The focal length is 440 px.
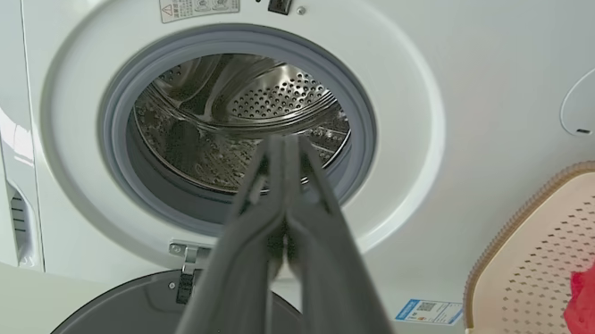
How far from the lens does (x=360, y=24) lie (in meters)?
0.447

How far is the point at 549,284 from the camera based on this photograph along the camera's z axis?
0.613 m

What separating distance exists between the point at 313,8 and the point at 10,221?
509 mm

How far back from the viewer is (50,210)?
0.594 m

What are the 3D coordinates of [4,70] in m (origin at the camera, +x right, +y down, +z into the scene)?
(-0.317, -0.104, 0.451)

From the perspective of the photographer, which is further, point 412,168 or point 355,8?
point 412,168

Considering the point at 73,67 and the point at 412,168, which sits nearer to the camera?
the point at 73,67

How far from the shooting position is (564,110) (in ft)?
1.700

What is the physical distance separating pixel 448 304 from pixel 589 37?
502 mm

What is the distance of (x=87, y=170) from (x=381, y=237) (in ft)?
1.375

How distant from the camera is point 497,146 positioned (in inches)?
21.60

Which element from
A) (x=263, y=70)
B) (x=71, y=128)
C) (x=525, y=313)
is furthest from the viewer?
(x=263, y=70)

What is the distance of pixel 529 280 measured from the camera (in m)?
0.612

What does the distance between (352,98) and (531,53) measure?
193 millimetres

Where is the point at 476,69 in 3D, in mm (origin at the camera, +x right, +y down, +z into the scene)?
(192, -106, 473)

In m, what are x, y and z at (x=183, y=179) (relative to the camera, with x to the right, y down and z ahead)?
(-0.175, 0.017, 0.669)

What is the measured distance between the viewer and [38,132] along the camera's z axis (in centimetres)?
50.5

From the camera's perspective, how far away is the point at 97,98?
494mm

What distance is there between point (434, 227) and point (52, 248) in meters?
0.556

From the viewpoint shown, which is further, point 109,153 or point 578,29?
point 109,153

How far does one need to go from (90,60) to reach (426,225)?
48.7 cm

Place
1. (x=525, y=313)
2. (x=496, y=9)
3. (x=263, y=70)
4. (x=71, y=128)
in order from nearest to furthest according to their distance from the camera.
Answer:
(x=496, y=9) < (x=71, y=128) < (x=525, y=313) < (x=263, y=70)

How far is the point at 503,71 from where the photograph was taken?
47.7 centimetres
